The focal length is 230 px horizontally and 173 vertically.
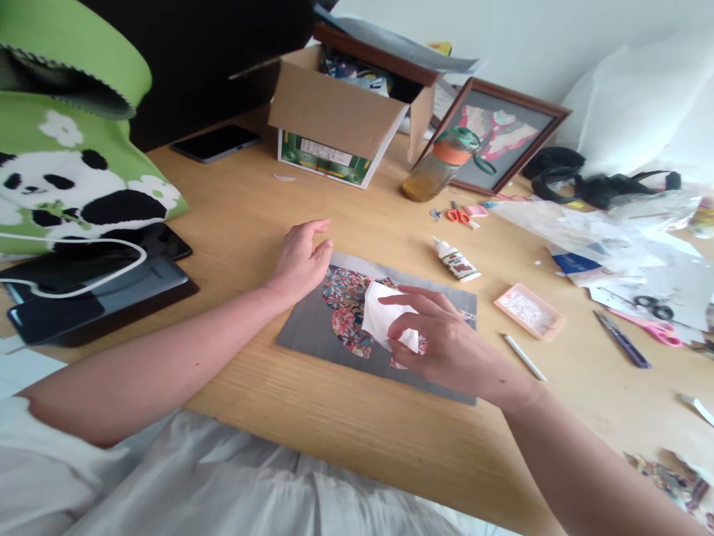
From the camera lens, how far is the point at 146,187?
0.820 feet

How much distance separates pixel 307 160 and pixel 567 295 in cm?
59.0

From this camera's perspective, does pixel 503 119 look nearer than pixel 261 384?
No

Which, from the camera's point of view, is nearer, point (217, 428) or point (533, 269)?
point (217, 428)

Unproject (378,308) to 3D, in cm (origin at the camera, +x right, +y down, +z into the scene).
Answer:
(2.6, 6.9, 30.7)

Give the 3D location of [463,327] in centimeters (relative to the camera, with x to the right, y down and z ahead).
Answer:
(9.7, 7.3, 22.9)

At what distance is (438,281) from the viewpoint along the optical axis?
0.392 meters

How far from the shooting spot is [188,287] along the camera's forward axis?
261 mm

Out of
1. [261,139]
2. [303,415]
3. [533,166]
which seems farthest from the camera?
[533,166]

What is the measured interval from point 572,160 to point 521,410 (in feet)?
3.013

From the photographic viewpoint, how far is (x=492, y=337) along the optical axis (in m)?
0.367

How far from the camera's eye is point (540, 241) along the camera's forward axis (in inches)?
21.82

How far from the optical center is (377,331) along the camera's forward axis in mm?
258

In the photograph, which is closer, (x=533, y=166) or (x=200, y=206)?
(x=200, y=206)

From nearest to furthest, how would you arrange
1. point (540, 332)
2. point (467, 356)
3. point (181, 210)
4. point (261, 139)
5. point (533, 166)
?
1. point (467, 356)
2. point (181, 210)
3. point (540, 332)
4. point (261, 139)
5. point (533, 166)

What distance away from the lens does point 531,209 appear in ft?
1.998

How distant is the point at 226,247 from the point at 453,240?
0.399 m

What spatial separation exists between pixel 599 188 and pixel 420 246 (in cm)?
66.9

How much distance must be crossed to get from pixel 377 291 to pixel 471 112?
0.528 meters

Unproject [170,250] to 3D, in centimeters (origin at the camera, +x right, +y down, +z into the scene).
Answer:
(-32.7, -4.1, 37.2)

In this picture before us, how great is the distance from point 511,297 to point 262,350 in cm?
40.4

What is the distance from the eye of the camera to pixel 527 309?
420 millimetres

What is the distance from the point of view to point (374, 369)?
27.7 centimetres
